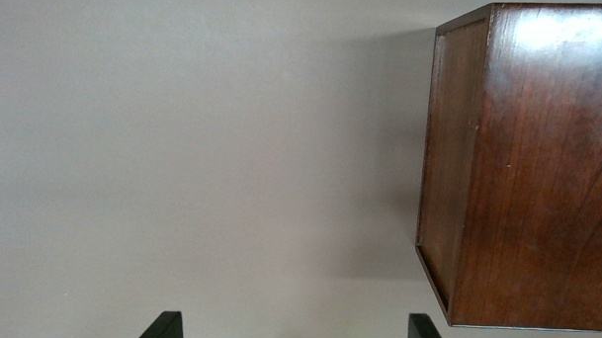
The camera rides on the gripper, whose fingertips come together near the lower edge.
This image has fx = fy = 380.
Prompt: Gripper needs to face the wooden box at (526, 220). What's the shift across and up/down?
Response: 22.8 cm to the right, 0.7 cm up

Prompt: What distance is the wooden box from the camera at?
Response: 40.1 cm

